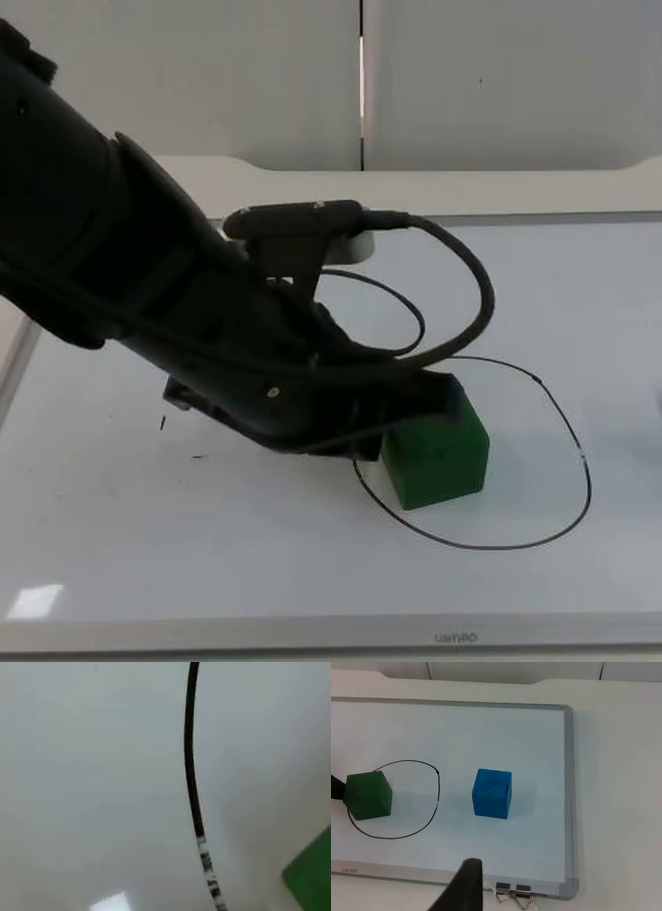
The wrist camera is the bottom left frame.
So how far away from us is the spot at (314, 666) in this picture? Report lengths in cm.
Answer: In this image, the depth of the spot at (314, 666) is roughly 16.9 cm.
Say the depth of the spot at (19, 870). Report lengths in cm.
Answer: Measured from the camera, the spot at (19, 870) is 13.9 cm away.
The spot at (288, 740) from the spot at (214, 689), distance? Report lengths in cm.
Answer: The distance of the spot at (288, 740) from the spot at (214, 689) is about 2.3 cm.
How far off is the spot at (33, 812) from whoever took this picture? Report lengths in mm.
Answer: Seen from the camera, the spot at (33, 812) lies at a depth of 141 mm.
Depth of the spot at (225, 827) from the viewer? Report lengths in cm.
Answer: From where the picture was taken, the spot at (225, 827) is about 15.6 cm away.
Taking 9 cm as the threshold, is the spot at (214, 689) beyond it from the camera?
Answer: yes
